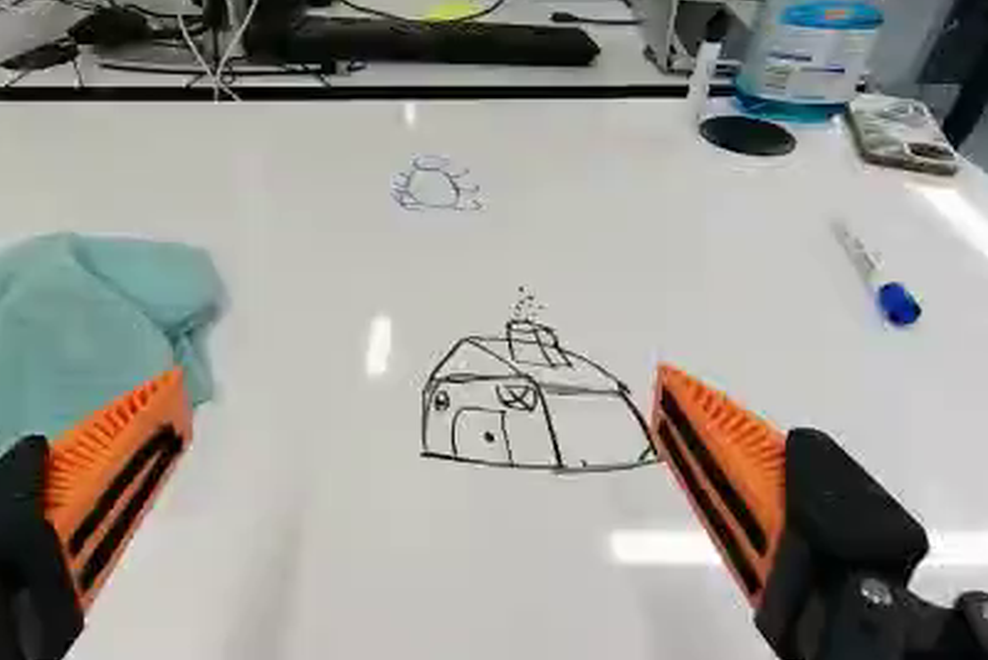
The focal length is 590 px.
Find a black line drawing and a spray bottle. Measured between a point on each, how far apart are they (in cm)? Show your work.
Black line drawing: at (431, 184), depth ≈ 52.3 cm
Spray bottle: at (811, 53), depth ≈ 57.1 cm
Offset across the image ≈ 39.6 cm
Depth offset = 57.1 - 52.3 = 4.8 cm
Distance = sqrt(offset across the image^2 + depth offset^2) = sqrt(39.6^2 + 4.8^2) = 39.9 cm
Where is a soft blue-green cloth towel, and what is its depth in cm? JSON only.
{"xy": [8, 344], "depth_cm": 29.0}
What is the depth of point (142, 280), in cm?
35.2
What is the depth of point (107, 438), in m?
0.141
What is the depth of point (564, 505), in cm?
28.3
